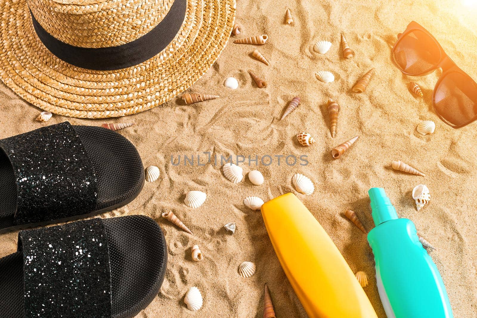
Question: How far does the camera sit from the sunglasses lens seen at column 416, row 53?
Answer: roughly 25.3in

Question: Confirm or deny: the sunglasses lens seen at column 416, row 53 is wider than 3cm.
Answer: yes

